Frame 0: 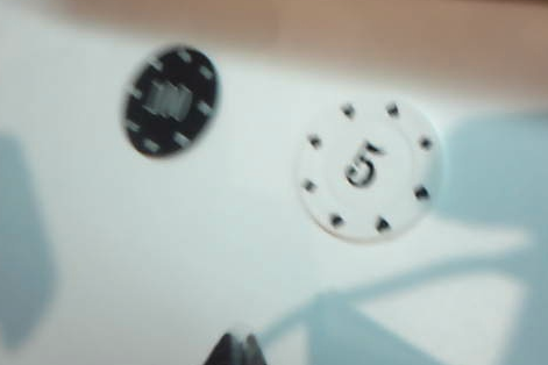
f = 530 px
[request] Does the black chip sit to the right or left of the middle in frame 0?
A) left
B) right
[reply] A
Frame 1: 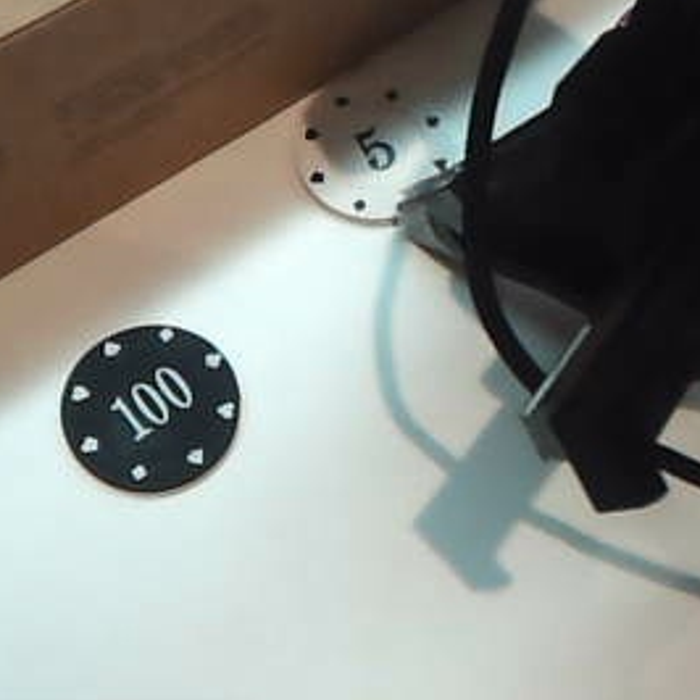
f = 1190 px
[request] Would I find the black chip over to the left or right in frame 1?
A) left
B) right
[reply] A
